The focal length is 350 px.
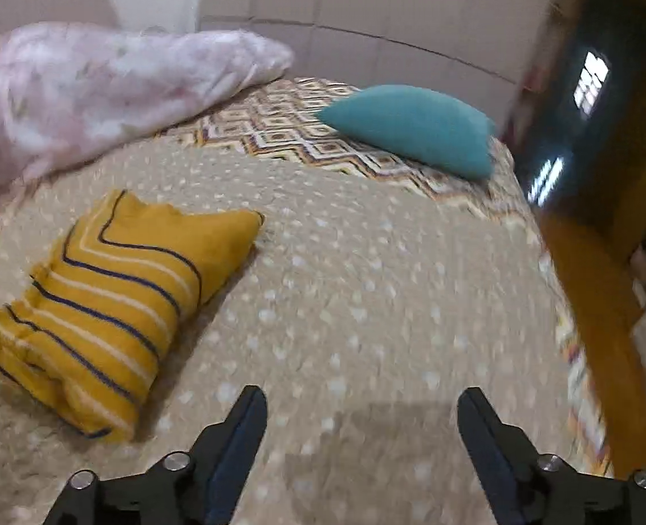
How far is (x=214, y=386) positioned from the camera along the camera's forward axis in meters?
0.270

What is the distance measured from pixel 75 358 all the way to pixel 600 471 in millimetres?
494

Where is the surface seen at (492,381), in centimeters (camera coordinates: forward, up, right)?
(30.9, -11.9, 17.1)

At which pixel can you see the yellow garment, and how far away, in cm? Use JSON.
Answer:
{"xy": [111, 306], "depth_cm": 24.6}

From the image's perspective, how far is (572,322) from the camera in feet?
1.323

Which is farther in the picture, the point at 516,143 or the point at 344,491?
the point at 516,143

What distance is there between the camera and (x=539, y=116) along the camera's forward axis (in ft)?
7.835

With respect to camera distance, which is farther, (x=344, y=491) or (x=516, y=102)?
(x=516, y=102)

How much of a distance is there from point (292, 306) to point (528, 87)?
2138 mm

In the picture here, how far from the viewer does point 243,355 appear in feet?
0.985

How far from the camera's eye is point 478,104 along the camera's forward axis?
1.818m

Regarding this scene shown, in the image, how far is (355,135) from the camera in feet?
2.561

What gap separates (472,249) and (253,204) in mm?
334

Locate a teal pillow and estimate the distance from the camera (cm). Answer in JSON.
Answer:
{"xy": [413, 129], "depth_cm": 72.1}

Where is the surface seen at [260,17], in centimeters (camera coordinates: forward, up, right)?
(183.0, 158.3, -44.0)

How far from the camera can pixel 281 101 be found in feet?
3.379

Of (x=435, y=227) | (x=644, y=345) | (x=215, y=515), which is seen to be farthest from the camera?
(x=644, y=345)

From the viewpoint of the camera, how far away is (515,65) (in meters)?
1.608

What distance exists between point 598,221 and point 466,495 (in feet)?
9.596

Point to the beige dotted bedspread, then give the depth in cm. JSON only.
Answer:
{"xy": [368, 306], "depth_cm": 37.2}
